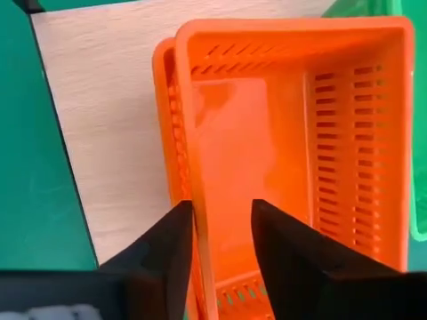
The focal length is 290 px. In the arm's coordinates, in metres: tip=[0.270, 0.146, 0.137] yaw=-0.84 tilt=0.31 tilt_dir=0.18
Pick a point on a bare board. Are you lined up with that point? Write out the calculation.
Bare board: at (107, 117)
Where the gripper would land: (179, 167)
Offset right in the picture ≈ -0.056 m
Offset up in the picture ≈ 0.041 m
Picture right, in the arm's axes = (cos(yaw), sin(yaw)) = (cos(-0.84), sin(-0.84)) = (0.667, -0.745)
Picture up, in the arm's axes = (-sin(yaw), cos(yaw)) = (0.745, 0.667)
Move = offset right × picture right + offset up × picture up = -0.056 × (0.667, -0.745) + 0.041 × (0.745, 0.667) = (-0.007, 0.069) m
Target = tip + move = (0.270, 0.146) + (-0.007, 0.069) = (0.263, 0.215) m
Distance to move = √((-0.007)² + 0.069²) = 0.069 m
Lined up (within 0.02 m)? 0.069 ≥ 0.02, so no
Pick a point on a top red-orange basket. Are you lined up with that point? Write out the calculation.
Top red-orange basket: at (299, 133)
Where the gripper would land: (179, 167)
Offset right in the picture ≈ 0.078 m
Offset up in the picture ≈ 0.030 m
Picture right, in the arm's axes = (cos(yaw), sin(yaw)) = (cos(-0.84), sin(-0.84)) = (0.667, -0.745)
Picture up, in the arm's axes = (-sin(yaw), cos(yaw)) = (0.745, 0.667)
Move = offset right × picture right + offset up × picture up = 0.078 × (0.667, -0.745) + 0.030 × (0.745, 0.667) = (0.074, -0.038) m
Target = tip + move = (0.270, 0.146) + (0.074, -0.038) = (0.344, 0.108) m
Distance to move = √(0.074² + (-0.038)²) = 0.083 m
Lined up (within 0.02 m)? 0.083 ≥ 0.02, so no
